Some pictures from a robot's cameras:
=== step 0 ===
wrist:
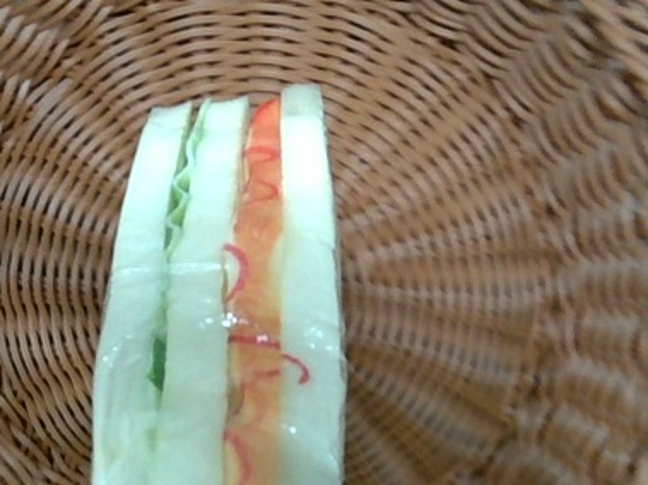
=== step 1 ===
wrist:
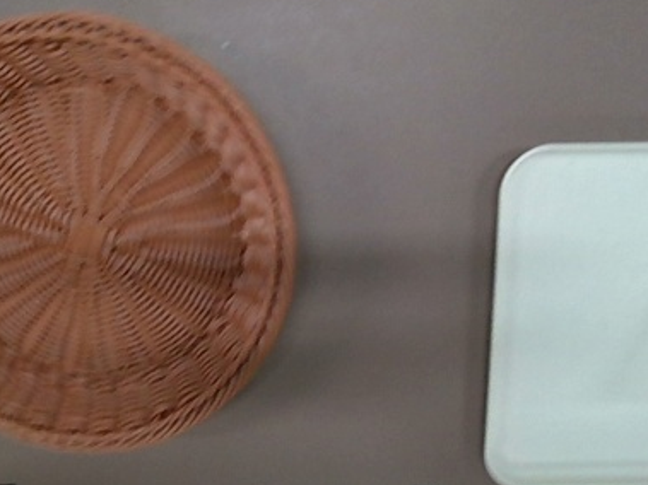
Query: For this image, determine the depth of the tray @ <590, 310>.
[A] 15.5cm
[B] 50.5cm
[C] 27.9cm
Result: [B] 50.5cm
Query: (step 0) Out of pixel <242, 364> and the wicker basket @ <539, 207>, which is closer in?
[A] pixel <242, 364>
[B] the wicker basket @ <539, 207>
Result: [A] pixel <242, 364>
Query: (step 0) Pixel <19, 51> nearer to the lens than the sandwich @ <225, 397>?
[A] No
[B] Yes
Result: [A] No
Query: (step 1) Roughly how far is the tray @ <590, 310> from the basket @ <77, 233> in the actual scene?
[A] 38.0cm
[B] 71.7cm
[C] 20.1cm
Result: [A] 38.0cm
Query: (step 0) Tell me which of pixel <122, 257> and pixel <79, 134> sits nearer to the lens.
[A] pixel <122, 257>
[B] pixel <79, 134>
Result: [A] pixel <122, 257>
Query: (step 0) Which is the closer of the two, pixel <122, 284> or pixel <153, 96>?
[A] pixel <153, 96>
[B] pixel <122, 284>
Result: [B] pixel <122, 284>
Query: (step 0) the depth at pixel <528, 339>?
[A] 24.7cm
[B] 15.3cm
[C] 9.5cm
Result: [A] 24.7cm
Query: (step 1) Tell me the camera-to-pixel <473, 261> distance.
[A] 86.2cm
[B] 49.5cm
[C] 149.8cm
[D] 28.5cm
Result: [B] 49.5cm
